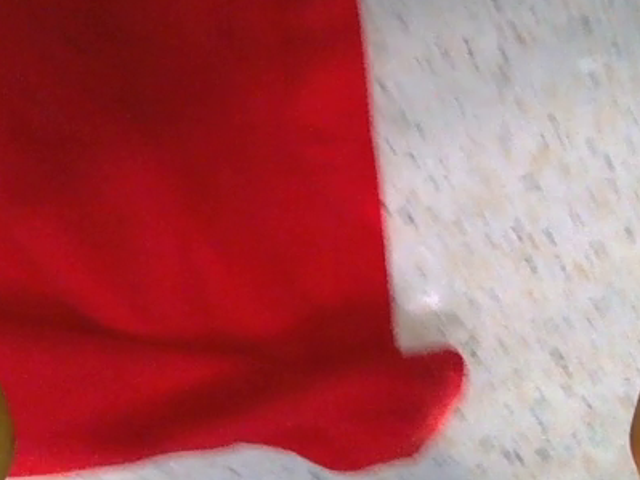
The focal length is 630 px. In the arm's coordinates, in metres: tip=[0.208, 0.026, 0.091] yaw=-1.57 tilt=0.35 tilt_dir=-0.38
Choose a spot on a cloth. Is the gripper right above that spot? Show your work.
Cloth: pixel (87, 175)
Spot straight below the gripper: (279, 265)
Error right in the picture ≈ -0.051 m
Error up in the picture ≈ 0.026 m
Picture right, in the arm's axes = (cos(yaw), sin(yaw)) = (cos(-1.57), sin(-1.57)) = (0.001, -1.000)
Picture up, in the arm's axes = (-sin(yaw), cos(yaw)) = (1.000, 0.001)
Move = error right × picture right + error up × picture up = -0.051 × (0.001, -1.000) + 0.026 × (1.000, 0.001) = (0.026, 0.051) m
Target = tip + move = (0.208, 0.026) + (0.026, 0.051) = (0.234, 0.077) m
Distance to move = √(0.026² + 0.051²) = 0.057 m
Lined up (within 0.02 m)? 0.057 ≥ 0.02, so no
